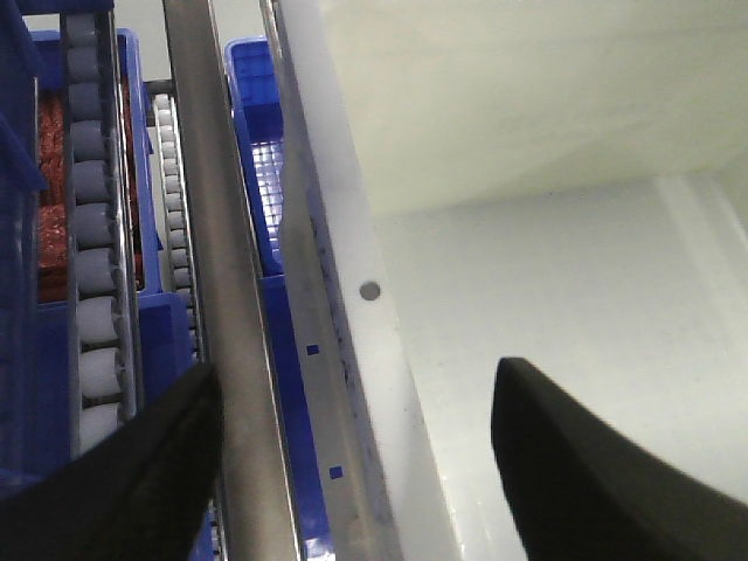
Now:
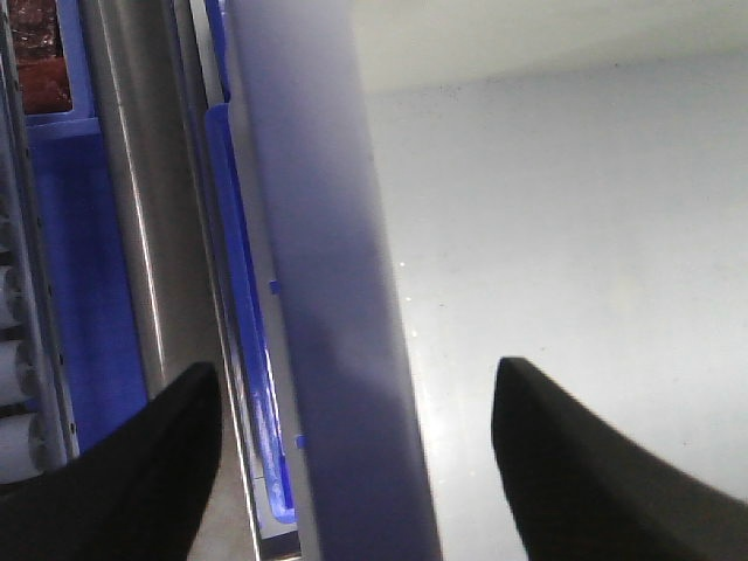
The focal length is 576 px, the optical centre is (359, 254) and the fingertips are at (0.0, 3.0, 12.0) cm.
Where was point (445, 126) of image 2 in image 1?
[429, 238]
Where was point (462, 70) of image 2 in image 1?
[434, 196]
